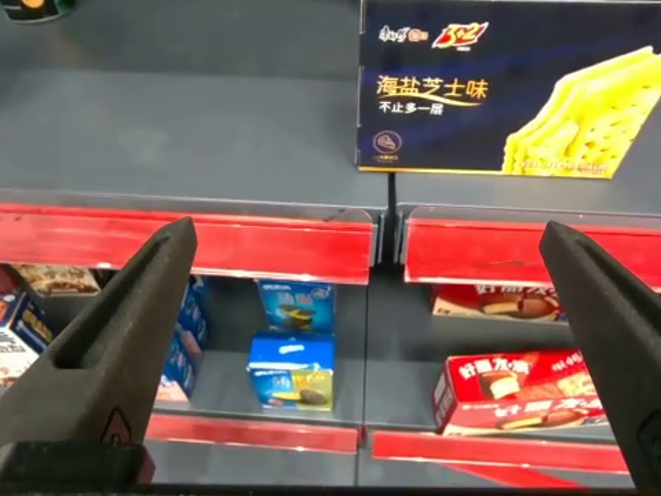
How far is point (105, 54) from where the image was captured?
1.215 ft

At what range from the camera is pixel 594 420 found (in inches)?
20.78

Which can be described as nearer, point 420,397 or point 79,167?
point 79,167

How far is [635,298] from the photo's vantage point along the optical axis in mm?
91

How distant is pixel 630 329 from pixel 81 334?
0.339 feet

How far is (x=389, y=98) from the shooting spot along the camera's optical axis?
23.1 centimetres

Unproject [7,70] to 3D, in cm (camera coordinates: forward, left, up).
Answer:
(35.8, 25.7, 14.1)

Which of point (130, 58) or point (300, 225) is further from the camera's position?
point (130, 58)

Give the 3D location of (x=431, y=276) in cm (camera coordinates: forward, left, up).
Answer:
(25.8, -5.9, -1.7)

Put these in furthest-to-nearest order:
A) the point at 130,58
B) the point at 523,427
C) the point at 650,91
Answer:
1. the point at 523,427
2. the point at 130,58
3. the point at 650,91

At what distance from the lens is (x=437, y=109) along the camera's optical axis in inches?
9.21

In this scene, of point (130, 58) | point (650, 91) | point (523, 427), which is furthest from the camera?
point (523, 427)

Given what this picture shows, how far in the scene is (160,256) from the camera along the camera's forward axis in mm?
104

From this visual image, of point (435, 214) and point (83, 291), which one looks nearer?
point (435, 214)

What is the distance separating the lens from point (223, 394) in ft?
1.885

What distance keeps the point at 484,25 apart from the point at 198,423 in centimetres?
53.7

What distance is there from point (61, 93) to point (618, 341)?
383mm

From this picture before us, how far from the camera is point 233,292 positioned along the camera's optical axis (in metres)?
0.665

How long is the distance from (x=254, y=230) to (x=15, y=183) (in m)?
0.148

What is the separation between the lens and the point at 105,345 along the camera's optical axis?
0.082 meters

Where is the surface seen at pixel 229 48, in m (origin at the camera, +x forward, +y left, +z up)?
(0.367, 0.083, 0.163)

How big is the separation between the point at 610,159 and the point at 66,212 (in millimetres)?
313

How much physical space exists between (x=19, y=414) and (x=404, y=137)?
0.719 feet
